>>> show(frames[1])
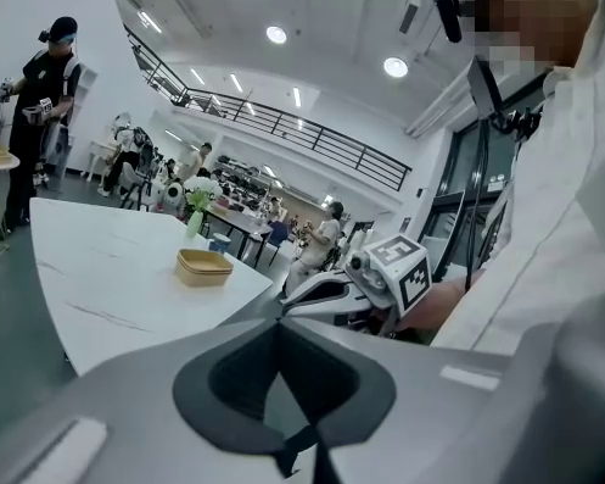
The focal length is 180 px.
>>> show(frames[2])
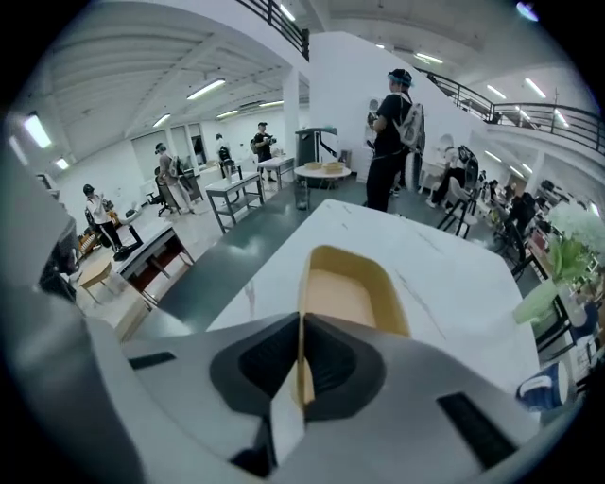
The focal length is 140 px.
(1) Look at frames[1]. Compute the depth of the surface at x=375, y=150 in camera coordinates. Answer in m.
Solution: The photo places the surface at x=375, y=150 at a depth of 4.35 meters.
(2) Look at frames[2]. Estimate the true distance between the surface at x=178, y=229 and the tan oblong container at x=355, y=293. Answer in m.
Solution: The distance from the surface at x=178, y=229 to the tan oblong container at x=355, y=293 is 2.99 meters.
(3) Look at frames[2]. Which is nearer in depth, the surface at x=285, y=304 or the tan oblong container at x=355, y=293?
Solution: Of the surface at x=285, y=304 and the tan oblong container at x=355, y=293, the shallower in depth is the tan oblong container at x=355, y=293.
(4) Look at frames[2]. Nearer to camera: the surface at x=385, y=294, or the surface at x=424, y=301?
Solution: Looking at the surface at x=385, y=294 and the surface at x=424, y=301, the camera sits closer to the surface at x=385, y=294.
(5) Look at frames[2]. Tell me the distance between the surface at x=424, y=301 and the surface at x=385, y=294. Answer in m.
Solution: Measured in 3D, the distance from the surface at x=424, y=301 to the surface at x=385, y=294 is 0.12 meters.
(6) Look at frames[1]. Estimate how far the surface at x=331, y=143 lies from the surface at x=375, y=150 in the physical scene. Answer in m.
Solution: The 3D distance between the surface at x=375, y=150 and the surface at x=331, y=143 comes to 1.16 meters.
